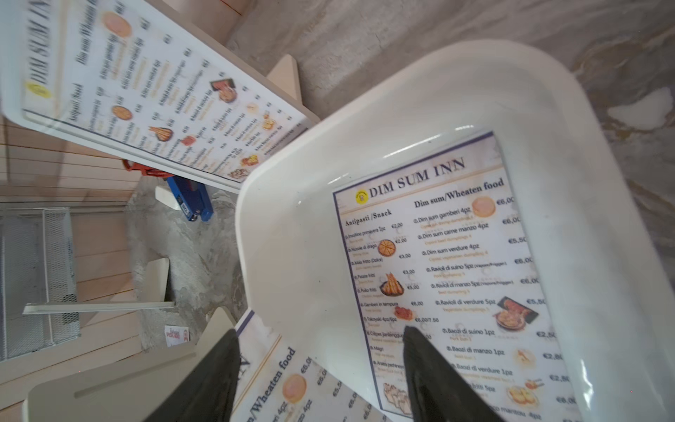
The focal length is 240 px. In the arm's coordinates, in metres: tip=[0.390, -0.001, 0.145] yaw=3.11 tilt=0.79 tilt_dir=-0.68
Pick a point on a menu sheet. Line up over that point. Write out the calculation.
Menu sheet: at (123, 78)
Going straight down, the gripper lands at: (421, 272)
Offset right in the picture ≈ -0.171 m
Offset up in the picture ≈ 0.138 m
Picture right, in the arm's axes = (cos(yaw), sin(yaw)) = (cos(3.11), sin(3.11)) = (-1.000, 0.032)
Picture up, in the arm's axes = (-sin(yaw), cos(yaw)) = (-0.032, -1.000)
Move = offset right × picture right + offset up × picture up = -0.171 × (-1.000, 0.032) + 0.138 × (-0.032, -1.000) = (0.167, -0.143) m
Target = tip + move = (0.390, -0.001) + (0.167, -0.143) = (0.557, -0.144) m
Length of the move = √(0.167² + (-0.143)²) = 0.220 m
Already lined up (within 0.02 m)? 0.220 ≥ 0.02, so no
